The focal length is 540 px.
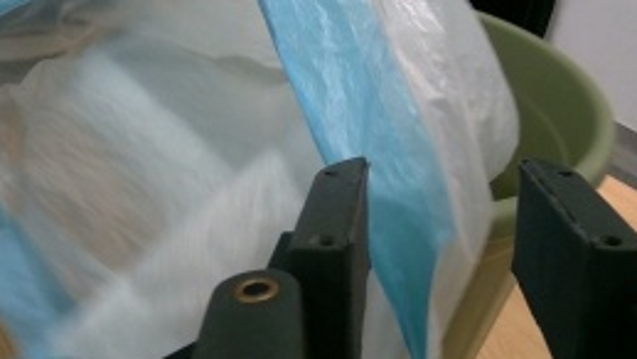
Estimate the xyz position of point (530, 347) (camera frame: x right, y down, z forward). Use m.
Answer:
(0.144, 0.115, 0.349)

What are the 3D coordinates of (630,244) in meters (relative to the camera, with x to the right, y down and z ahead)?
(0.044, 0.009, 0.070)

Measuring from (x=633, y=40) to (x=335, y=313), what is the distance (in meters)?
1.914

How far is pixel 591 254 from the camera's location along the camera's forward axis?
7.1 centimetres

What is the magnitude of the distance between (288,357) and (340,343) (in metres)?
0.019

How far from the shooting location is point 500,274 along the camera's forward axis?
0.665 ft

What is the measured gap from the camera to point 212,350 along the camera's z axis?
2.41 inches

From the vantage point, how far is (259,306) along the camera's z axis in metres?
0.066

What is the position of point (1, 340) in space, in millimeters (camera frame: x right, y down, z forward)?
(-187, 96, 350)

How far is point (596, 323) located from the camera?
7.3 centimetres

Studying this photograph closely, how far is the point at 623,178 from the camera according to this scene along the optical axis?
1.599 metres

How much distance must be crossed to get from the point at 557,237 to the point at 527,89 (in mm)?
212

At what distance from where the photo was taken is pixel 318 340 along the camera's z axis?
0.250 ft

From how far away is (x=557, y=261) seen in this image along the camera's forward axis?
0.082 m

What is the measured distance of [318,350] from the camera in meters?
0.076
